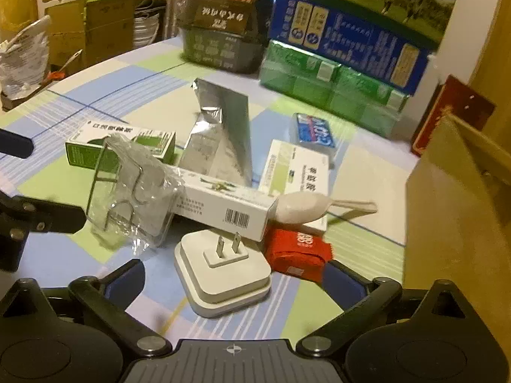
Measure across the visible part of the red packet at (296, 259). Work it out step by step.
True span ~ 3.8 cm
Edges: (292, 276), (304, 233)
Span in the image = sqrt((304 - 292)**2 + (276 - 233)**2) = 45 px
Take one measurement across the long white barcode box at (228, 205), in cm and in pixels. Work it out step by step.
True span ~ 7.1 cm
Edges: (180, 190), (268, 219)
Span in the image = sqrt((268 - 180)**2 + (219 - 190)**2) = 93 px
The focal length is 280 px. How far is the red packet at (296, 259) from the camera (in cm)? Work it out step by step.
Depth = focal length * true span / span in the image = 280 * 3.8 / 45 = 23.6 cm
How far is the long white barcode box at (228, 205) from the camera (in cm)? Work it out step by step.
Depth = focal length * true span / span in the image = 280 * 7.1 / 93 = 21.4 cm
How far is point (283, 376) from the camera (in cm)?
4.8
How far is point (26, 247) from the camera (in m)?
0.20
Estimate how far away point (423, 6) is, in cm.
28.5
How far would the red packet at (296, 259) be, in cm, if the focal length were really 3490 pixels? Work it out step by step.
Depth = focal length * true span / span in the image = 3490 * 3.8 / 45 = 294.7 cm
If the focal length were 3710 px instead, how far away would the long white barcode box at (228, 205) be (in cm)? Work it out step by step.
Depth = focal length * true span / span in the image = 3710 * 7.1 / 93 = 283.2 cm
